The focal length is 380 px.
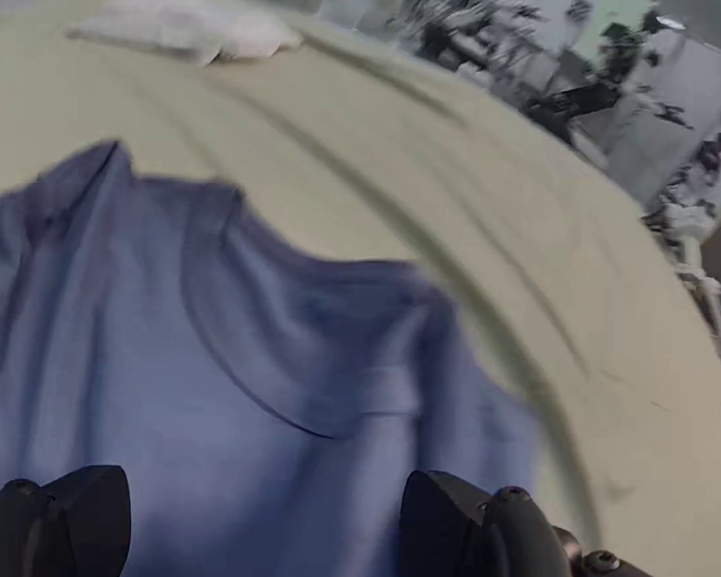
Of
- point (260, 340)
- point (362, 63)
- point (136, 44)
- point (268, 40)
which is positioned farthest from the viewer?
point (362, 63)

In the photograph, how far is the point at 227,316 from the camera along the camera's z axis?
0.16 metres

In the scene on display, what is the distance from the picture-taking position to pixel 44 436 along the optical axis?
95 mm

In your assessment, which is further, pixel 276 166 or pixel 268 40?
pixel 268 40

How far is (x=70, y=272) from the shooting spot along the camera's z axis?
13.2 cm

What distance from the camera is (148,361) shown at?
0.13 m

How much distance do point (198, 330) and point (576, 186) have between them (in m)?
0.72

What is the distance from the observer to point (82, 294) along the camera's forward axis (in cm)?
13.1

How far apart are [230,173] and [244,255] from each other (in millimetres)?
83

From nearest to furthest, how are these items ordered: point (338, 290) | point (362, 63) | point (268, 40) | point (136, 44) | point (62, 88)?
1. point (338, 290)
2. point (62, 88)
3. point (136, 44)
4. point (268, 40)
5. point (362, 63)

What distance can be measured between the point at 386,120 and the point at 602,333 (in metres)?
0.32

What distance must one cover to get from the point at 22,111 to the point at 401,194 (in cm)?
32.3

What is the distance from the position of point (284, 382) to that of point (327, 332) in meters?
0.03

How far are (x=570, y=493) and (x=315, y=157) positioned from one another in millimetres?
299

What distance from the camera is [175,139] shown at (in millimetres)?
235

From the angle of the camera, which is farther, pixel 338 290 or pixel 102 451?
pixel 338 290

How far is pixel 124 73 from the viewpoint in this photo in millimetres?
275

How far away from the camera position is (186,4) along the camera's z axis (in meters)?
0.38

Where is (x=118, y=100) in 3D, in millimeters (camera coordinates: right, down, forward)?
(-191, -164, 243)

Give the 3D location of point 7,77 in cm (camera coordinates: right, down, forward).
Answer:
(-32.5, -22.3, 21.4)

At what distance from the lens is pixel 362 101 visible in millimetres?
414

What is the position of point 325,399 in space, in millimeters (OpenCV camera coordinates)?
(-14, 47, 155)

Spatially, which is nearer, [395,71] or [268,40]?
[268,40]
